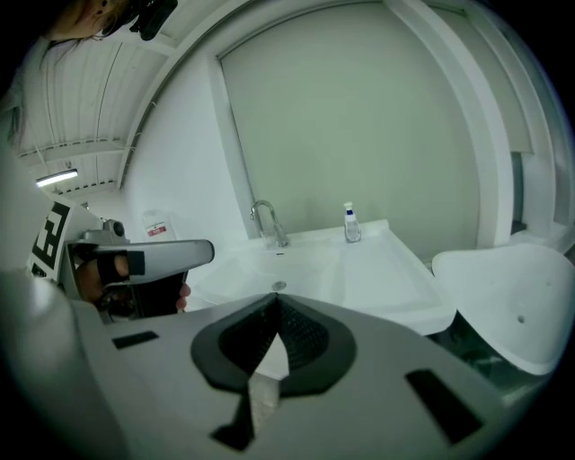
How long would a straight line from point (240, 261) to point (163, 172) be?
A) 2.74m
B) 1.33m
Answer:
B
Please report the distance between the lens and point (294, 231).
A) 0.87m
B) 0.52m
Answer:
A
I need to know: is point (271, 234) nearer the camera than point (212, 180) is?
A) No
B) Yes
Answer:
B
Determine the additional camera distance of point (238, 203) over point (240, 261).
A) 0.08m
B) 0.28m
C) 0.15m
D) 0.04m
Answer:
C
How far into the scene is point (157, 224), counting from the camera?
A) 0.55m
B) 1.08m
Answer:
B
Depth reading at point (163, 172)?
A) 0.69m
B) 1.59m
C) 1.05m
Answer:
C
